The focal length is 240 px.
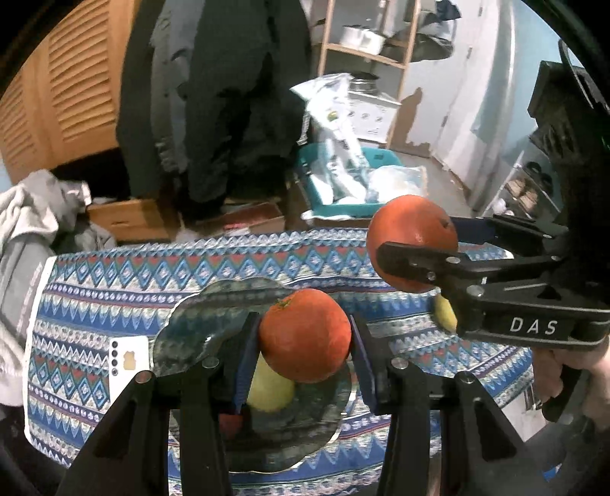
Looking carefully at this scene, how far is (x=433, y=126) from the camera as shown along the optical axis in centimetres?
145.8

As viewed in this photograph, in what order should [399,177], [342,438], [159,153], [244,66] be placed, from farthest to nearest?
[399,177] → [159,153] → [244,66] → [342,438]

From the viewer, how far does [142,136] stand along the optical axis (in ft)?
1.279

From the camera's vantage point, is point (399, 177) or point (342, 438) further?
point (399, 177)

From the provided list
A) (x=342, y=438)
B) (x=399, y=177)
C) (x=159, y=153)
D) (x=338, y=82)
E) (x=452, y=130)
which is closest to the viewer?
(x=342, y=438)

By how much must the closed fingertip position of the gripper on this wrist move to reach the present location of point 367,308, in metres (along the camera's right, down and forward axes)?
(0.098, 0.043, 0.213)

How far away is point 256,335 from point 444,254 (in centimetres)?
9.6

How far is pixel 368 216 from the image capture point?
0.565 m

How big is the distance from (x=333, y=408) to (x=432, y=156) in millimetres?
2084

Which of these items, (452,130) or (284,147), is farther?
(452,130)

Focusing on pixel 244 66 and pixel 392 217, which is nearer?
pixel 392 217

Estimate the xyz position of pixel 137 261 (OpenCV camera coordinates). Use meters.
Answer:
(-0.281, 0.008, 0.323)

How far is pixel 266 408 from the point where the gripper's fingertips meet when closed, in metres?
0.156

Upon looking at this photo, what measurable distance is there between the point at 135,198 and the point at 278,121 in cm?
52.8

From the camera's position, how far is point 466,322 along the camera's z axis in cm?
6.6

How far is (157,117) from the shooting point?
0.366 m

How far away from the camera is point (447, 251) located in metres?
0.097

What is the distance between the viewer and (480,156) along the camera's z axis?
1.246 m

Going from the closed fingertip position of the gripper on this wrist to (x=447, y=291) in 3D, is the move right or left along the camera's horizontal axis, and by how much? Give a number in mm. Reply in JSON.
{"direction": "right", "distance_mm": 59}

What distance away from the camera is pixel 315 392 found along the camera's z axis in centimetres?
25.9

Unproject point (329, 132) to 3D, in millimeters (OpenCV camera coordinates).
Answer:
(58, -283, 477)

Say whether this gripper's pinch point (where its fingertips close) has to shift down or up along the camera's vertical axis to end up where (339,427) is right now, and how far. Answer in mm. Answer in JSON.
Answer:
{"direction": "down", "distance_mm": 170}

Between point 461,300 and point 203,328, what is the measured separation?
0.322 metres

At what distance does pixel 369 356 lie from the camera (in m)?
0.080

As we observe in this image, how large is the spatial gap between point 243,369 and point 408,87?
1.835 m

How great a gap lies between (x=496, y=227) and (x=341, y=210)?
414 mm

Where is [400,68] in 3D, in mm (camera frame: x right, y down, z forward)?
(322, -626, 535)
